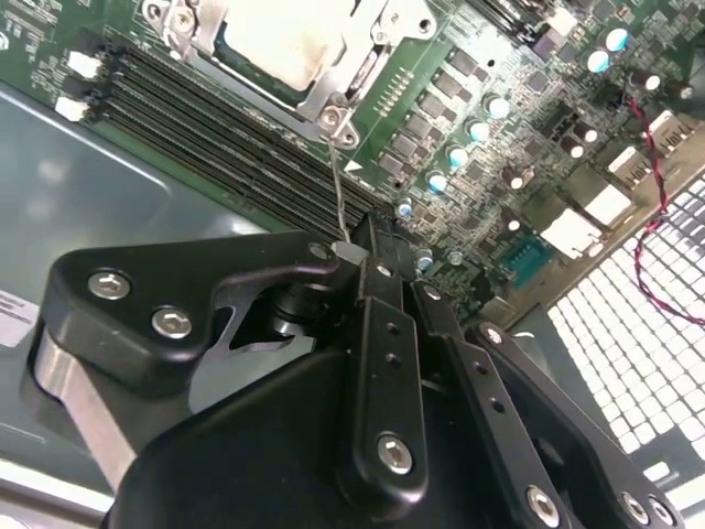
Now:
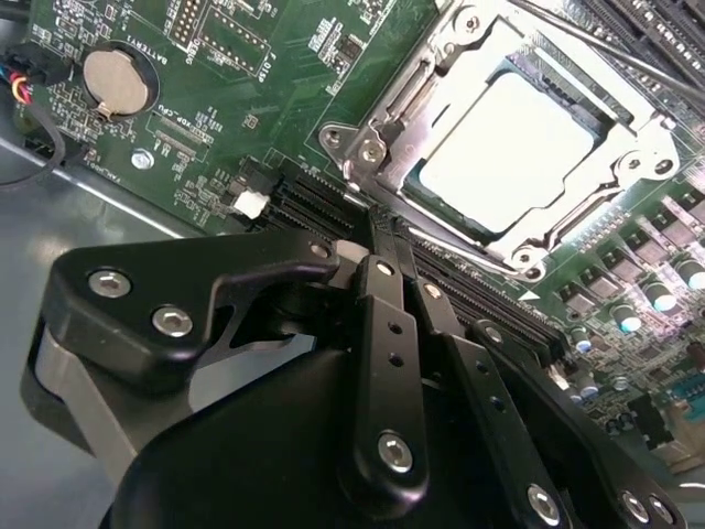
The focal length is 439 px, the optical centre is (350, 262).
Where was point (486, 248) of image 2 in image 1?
[296, 110]
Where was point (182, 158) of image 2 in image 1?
[32, 38]
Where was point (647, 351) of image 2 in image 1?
[469, 221]
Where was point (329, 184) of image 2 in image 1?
[161, 59]
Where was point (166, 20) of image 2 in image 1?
out of view
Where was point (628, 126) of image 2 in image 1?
out of view
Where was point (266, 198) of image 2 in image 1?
[97, 60]
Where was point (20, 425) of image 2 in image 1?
out of view
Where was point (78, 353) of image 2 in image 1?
on the gripper
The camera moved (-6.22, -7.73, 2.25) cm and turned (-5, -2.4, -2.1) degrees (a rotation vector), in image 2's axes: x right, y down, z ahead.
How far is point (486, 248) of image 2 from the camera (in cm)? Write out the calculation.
Match in image 1: (296, 110)
Lens distortion: small
With the camera's turn undone = (296, 110) rotated by (5, 2.4, 2.1) degrees = (320, 65)
Disparity in y = 65 - 248 = -183 px
Pixels from centre = 65 - 262 = -197 px
Depth = (focal length × move down - pixels from centre × move ahead) / disparity = (439 × (-7.73) - (-197) × 2.25) / (-183) = (-3393.47 - (-443.25)) / (-183) = -2950.22 / (-183) = 16.1 cm
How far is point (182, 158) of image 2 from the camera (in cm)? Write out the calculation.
Match in image 1: (32, 38)
Lens distortion: small
With the camera's turn undone = (32, 38) rotated by (5, 2.4, 2.1) degrees = (53, -17)
Disparity in y = -17 - 158 = -175 px
Pixels from centre = -17 - 262 = -279 px
Depth = (focal length × move down - pixels from centre × move ahead) / disparity = (439 × (-7.73) - (-279) × 2.25) / (-175) = (-3393.47 - (-627.75)) / (-175) = -2765.72 / (-175) = 15.8 cm
